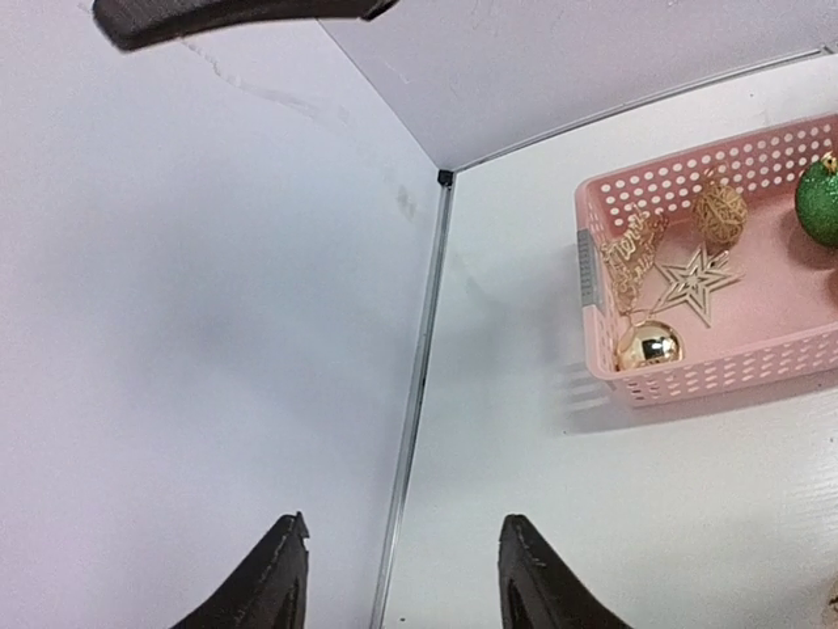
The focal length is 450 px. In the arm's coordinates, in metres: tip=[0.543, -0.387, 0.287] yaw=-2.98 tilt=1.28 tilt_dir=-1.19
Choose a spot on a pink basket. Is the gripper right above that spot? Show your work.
Pink basket: at (754, 350)
Going straight down, the gripper lands at: (625, 590)
Gap right in the picture: about 0.135 m
Gap up in the picture: about 0.108 m
Picture right, in the arm's axes = (cos(yaw), sin(yaw)) = (cos(-2.98), sin(-2.98)) = (-0.987, -0.161)
Picture up, in the arm's axes = (-sin(yaw), cos(yaw)) = (0.161, -0.987)
Move = gap right * picture right + gap up * picture up = 0.135 * (-0.987, -0.161) + 0.108 * (0.161, -0.987) = (-0.116, -0.128) m
New position = tip + move = (0.543, -0.387) + (-0.116, -0.128) = (0.427, -0.515) m
Length of the move = sqrt((-0.116)^2 + (-0.128)^2) = 0.173 m
Lined up (within 0.02 m)? 0.173 >= 0.02, so no
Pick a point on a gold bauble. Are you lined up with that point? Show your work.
Gold bauble: at (720, 209)
Going straight down, the gripper lands at: (625, 590)
Gap right in the picture: about 0.186 m
Gap up in the picture: about 0.259 m
Picture right, in the arm's axes = (cos(yaw), sin(yaw)) = (cos(-2.98), sin(-2.98)) = (-0.987, -0.161)
Picture up, in the arm's axes = (-sin(yaw), cos(yaw)) = (0.161, -0.987)
Move = gap right * picture right + gap up * picture up = 0.186 * (-0.987, -0.161) + 0.259 * (0.161, -0.987) = (-0.142, -0.286) m
New position = tip + move = (0.543, -0.387) + (-0.142, -0.286) = (0.401, -0.673) m
Length of the move = sqrt((-0.142)^2 + (-0.286)^2) = 0.319 m
Lined up (within 0.02 m)? 0.319 >= 0.02, so no
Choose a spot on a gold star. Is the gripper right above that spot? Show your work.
Gold star: at (705, 274)
Going straight down, the gripper lands at: (625, 590)
Gap right in the picture: about 0.150 m
Gap up in the picture: about 0.234 m
Picture right, in the arm's axes = (cos(yaw), sin(yaw)) = (cos(-2.98), sin(-2.98)) = (-0.987, -0.161)
Picture up, in the arm's axes = (-sin(yaw), cos(yaw)) = (0.161, -0.987)
Move = gap right * picture right + gap up * picture up = 0.150 * (-0.987, -0.161) + 0.234 * (0.161, -0.987) = (-0.110, -0.255) m
New position = tip + move = (0.543, -0.387) + (-0.110, -0.255) = (0.433, -0.642) m
Length of the move = sqrt((-0.110)^2 + (-0.255)^2) = 0.278 m
Lined up (within 0.02 m)? 0.278 >= 0.02, so no
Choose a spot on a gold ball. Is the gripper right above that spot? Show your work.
Gold ball: at (650, 341)
Going straight down, the gripper lands at: (625, 590)
Gap right in the picture: about 0.072 m
Gap up in the picture: about 0.169 m
Picture right, in the arm's axes = (cos(yaw), sin(yaw)) = (cos(-2.98), sin(-2.98)) = (-0.987, -0.161)
Picture up, in the arm's axes = (-sin(yaw), cos(yaw)) = (0.161, -0.987)
Move = gap right * picture right + gap up * picture up = 0.072 * (-0.987, -0.161) + 0.169 * (0.161, -0.987) = (-0.044, -0.178) m
New position = tip + move = (0.543, -0.387) + (-0.044, -0.178) = (0.499, -0.565) m
Length of the move = sqrt((-0.044)^2 + (-0.178)^2) = 0.183 m
Lined up (within 0.02 m)? 0.183 >= 0.02, so no
